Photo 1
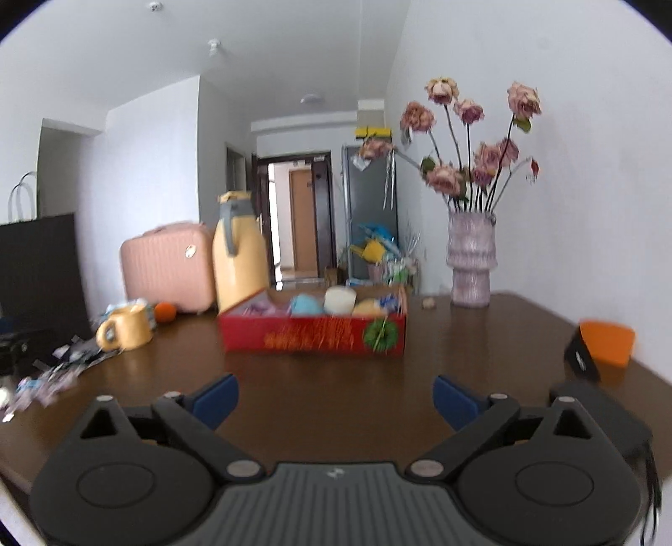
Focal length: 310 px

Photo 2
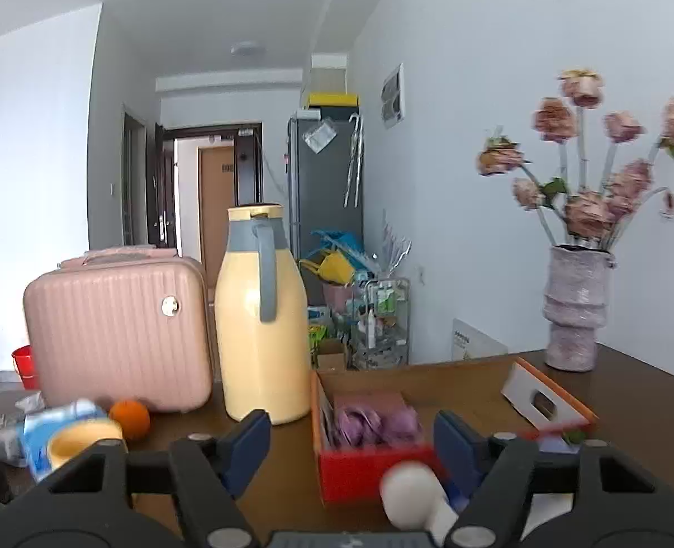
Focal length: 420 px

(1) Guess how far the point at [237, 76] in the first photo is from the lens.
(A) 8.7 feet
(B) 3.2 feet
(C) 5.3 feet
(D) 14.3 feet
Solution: A
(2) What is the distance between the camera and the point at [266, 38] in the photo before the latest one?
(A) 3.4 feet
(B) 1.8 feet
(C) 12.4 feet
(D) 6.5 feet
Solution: D
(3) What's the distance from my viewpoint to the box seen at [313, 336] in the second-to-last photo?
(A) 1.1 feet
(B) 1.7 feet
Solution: B
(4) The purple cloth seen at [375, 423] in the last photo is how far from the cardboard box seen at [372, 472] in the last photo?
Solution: 0.3 feet.
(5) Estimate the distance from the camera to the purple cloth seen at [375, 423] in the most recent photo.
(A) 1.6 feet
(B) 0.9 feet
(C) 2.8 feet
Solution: A
